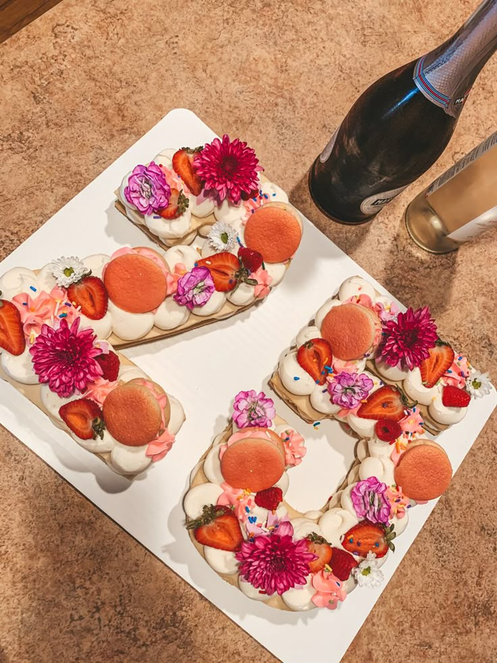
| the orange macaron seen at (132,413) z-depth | 579 mm. |
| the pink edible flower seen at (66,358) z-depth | 566 mm. |
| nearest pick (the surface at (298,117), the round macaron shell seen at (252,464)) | The round macaron shell seen at (252,464). |
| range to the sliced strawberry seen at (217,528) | 595 mm. |
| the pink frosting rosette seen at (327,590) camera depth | 594 mm. |
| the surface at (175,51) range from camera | 683 mm. |
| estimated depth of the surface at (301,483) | 641 mm. |
